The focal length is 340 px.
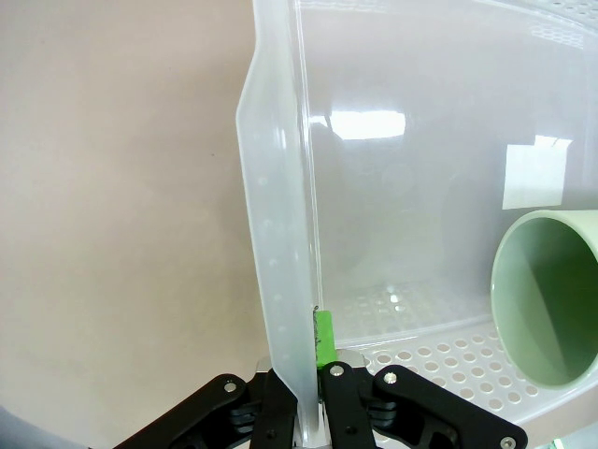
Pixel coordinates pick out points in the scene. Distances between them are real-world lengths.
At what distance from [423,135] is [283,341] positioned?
0.14 m

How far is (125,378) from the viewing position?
23.2cm

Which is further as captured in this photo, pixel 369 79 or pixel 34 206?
pixel 34 206

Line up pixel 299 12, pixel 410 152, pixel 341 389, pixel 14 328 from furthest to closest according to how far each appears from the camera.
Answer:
pixel 14 328 → pixel 410 152 → pixel 299 12 → pixel 341 389

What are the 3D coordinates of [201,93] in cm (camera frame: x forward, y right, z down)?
(16.1, -5.0, -7.0)

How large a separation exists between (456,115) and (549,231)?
0.311 feet

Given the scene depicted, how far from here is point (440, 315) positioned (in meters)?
0.21

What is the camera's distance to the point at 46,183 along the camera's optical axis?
180mm

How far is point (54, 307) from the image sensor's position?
21.4cm

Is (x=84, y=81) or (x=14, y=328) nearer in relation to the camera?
(x=84, y=81)

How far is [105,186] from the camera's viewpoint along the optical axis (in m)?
0.18

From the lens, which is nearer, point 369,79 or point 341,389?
point 341,389

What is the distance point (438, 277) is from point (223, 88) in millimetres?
164

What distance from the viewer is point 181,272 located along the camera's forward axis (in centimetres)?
19.6

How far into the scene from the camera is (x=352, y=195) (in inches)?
7.10

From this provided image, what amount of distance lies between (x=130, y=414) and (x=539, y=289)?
344mm

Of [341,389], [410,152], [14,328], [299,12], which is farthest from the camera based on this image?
[14,328]

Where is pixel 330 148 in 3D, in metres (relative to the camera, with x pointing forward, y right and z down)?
(0.175, 0.017, -0.043)

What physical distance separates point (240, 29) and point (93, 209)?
137 millimetres

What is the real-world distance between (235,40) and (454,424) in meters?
0.18

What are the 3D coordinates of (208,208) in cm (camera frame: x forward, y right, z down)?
(18.2, -4.9, -1.2)

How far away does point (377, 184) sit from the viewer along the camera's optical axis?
178 millimetres

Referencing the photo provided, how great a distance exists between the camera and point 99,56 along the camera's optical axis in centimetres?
15.2
